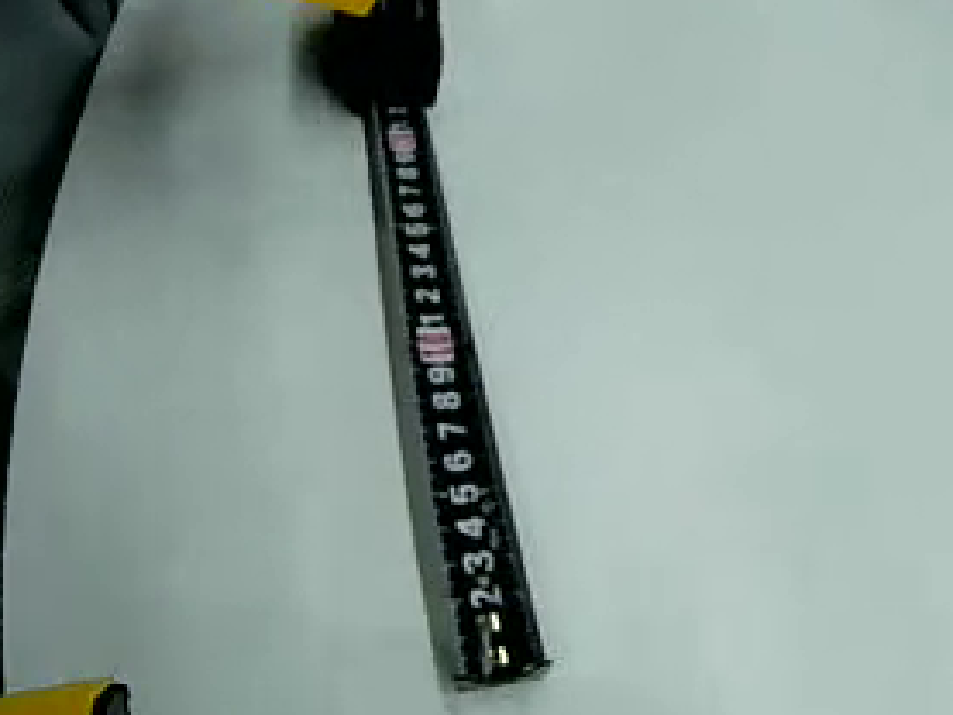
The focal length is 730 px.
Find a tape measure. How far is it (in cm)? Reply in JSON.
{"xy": [459, 500], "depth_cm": 18.7}
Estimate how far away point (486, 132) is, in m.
0.280
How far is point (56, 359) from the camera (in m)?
0.215
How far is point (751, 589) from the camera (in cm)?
18.9
